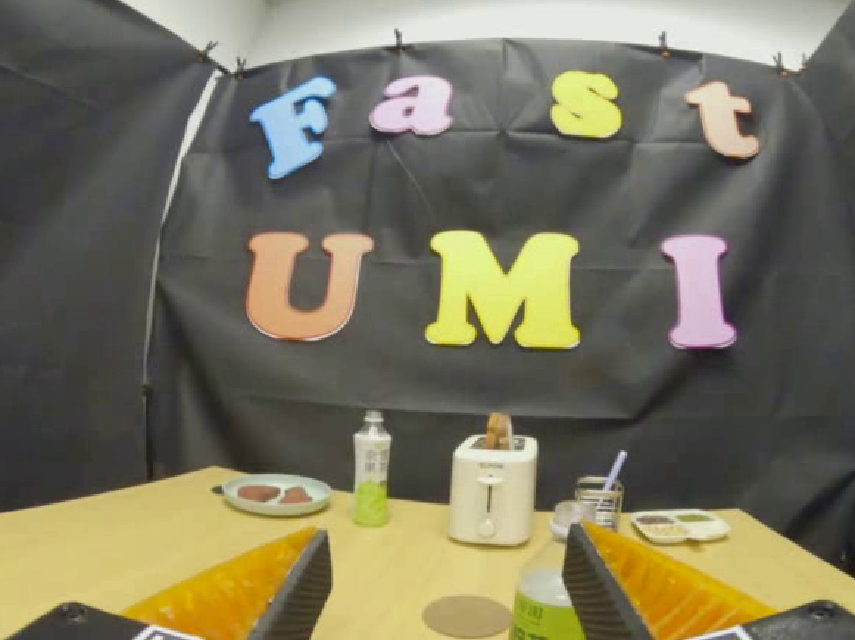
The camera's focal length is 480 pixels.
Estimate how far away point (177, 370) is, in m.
1.04
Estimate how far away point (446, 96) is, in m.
1.07
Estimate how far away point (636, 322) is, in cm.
94.7
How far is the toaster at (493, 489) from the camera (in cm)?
70.3
